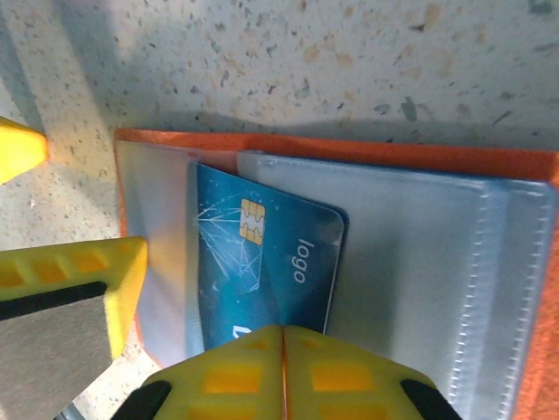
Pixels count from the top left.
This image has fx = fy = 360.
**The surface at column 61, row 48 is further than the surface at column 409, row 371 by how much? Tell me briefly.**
It's 8.7 centimetres deeper.

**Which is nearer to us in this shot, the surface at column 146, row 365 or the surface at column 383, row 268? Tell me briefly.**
It looks like the surface at column 383, row 268 is nearer.

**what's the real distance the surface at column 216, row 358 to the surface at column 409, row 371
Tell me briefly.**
It comes to 3.8 centimetres.

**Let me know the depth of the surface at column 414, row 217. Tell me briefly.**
About 7.4 centimetres.

